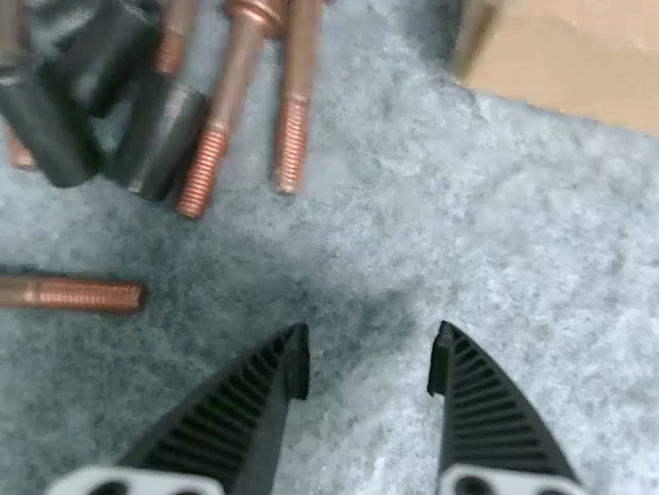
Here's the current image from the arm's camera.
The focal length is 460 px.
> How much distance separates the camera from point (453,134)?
14.7 centimeters from the camera.
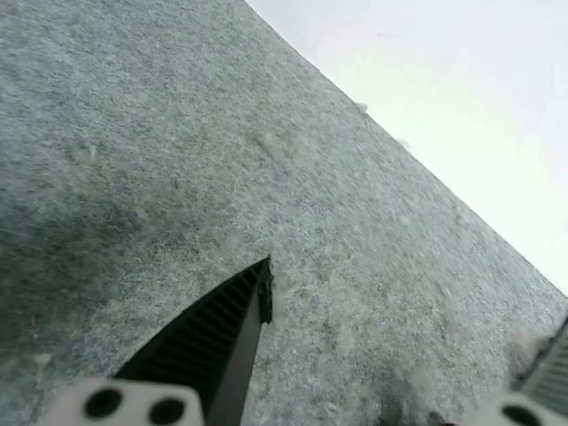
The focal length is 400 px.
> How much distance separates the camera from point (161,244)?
21.3 centimeters from the camera.
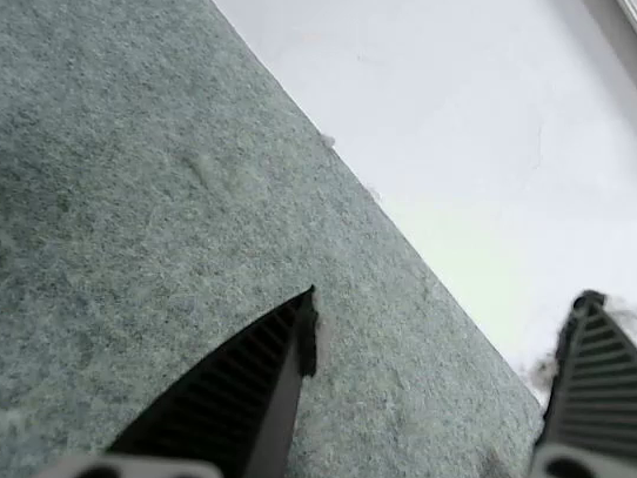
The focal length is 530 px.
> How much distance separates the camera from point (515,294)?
48.3 centimeters from the camera.
